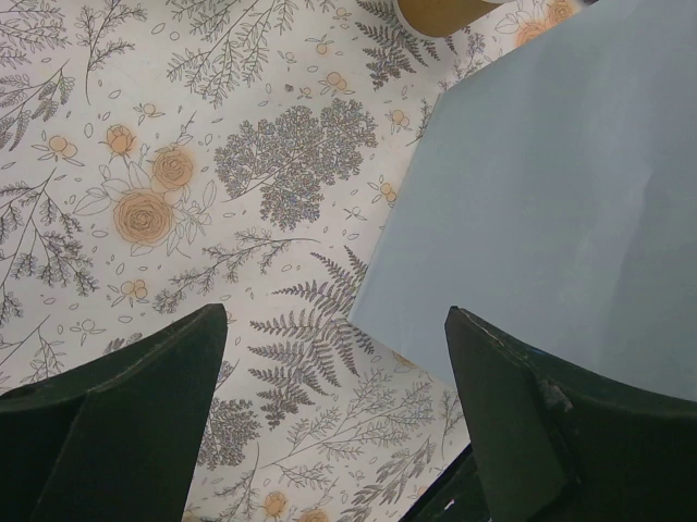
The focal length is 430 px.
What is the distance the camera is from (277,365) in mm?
339

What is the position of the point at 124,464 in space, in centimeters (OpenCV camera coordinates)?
(-4.2, 3.9, 8.2)

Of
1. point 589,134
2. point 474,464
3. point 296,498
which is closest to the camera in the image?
point 589,134

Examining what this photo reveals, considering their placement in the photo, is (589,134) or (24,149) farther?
(24,149)

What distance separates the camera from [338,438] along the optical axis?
35.8 centimetres

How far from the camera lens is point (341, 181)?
34.2 centimetres

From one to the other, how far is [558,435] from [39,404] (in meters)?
0.09

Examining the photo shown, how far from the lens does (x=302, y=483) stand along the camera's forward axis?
1.154 feet

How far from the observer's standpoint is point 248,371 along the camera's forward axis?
0.33 metres

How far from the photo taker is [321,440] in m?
0.35

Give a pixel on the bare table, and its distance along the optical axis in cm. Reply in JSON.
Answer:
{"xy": [163, 163], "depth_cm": 30.5}

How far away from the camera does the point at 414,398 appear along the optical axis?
375 mm

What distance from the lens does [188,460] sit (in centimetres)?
11.7

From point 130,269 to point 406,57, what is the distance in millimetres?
273

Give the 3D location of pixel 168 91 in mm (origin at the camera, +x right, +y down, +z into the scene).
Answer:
(-122, -123, 302)

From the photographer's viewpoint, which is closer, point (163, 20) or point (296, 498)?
point (163, 20)

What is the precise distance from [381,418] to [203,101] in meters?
0.29

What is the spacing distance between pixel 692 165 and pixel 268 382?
291 mm
